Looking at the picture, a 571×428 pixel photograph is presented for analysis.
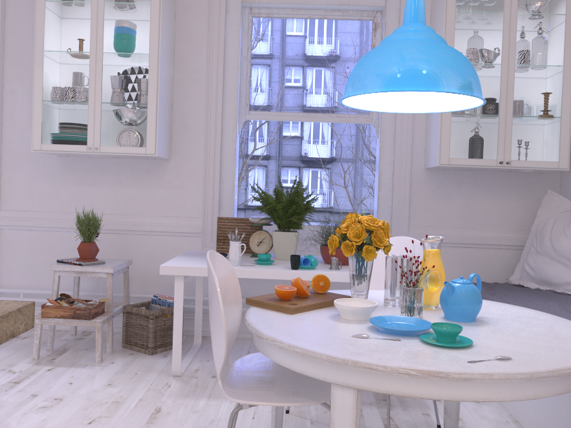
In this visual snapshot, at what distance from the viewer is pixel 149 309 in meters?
3.83

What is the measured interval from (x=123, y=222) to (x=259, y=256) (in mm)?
1319

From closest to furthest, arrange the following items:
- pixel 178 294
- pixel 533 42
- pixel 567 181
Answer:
1. pixel 178 294
2. pixel 533 42
3. pixel 567 181

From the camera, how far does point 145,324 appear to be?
3587 mm

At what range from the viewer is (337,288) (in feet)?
13.4

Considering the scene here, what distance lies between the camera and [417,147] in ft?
13.2

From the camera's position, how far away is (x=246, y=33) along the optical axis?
4153 millimetres

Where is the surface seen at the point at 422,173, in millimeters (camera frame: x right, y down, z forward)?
(963, -284, 4029)

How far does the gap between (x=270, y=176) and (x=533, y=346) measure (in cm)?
589

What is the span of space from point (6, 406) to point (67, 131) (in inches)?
69.0

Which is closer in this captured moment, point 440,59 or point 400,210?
point 440,59

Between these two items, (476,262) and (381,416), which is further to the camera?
(476,262)

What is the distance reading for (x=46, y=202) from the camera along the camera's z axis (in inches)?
162

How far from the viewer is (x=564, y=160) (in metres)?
3.61

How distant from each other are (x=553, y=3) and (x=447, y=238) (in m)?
1.65

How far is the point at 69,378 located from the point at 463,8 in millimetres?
3186

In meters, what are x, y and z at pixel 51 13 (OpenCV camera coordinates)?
(-1.51, -1.29, 3.66)

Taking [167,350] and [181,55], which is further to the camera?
[181,55]

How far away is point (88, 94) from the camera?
145 inches

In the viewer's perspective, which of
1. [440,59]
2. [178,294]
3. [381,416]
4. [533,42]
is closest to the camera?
[440,59]

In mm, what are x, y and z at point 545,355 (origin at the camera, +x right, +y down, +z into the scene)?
(696, 380, 1547)

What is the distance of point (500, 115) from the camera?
3606mm

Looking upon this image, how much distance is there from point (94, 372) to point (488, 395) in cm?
241
